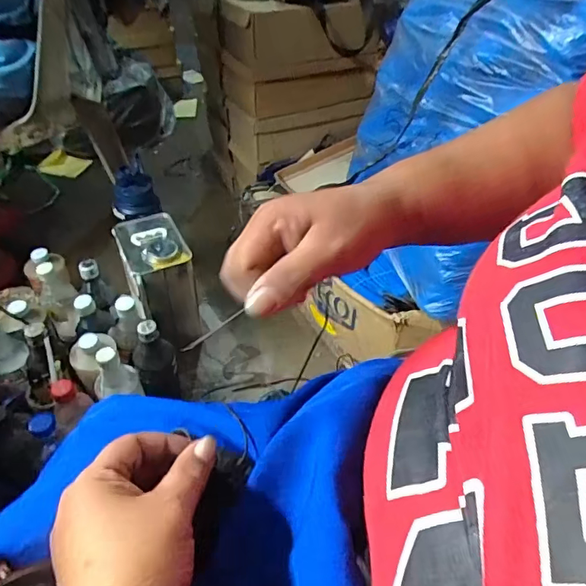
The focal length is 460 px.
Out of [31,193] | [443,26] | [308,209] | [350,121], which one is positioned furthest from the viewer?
[31,193]

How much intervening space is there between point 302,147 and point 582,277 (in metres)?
1.056

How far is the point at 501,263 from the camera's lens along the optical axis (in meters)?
0.189

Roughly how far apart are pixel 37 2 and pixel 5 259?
1.808 ft

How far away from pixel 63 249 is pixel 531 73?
3.741 feet

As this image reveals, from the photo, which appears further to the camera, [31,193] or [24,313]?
[31,193]

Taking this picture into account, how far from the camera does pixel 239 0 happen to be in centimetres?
95.2

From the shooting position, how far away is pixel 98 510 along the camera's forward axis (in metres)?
0.214

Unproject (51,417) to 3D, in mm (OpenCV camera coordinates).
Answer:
(-306, 157, 578)

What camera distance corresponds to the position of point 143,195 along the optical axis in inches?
33.95

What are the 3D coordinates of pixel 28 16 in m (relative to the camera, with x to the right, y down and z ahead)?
(-0.405, -0.424, 0.701)

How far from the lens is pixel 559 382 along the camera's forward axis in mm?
143

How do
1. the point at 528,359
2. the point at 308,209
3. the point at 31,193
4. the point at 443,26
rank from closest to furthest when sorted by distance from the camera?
the point at 528,359
the point at 308,209
the point at 443,26
the point at 31,193

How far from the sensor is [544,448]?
13.7 centimetres

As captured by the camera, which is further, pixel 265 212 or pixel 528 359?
pixel 265 212

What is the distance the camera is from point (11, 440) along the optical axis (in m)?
0.651

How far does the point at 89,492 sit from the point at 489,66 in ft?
2.053

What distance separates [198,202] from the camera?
1.332 meters

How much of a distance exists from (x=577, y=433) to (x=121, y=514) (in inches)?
7.53

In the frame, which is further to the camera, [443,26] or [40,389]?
[40,389]

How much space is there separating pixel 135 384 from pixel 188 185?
2.419 ft

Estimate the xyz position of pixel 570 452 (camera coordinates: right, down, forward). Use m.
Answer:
(0.080, 0.046, 0.132)

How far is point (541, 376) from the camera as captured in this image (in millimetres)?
147
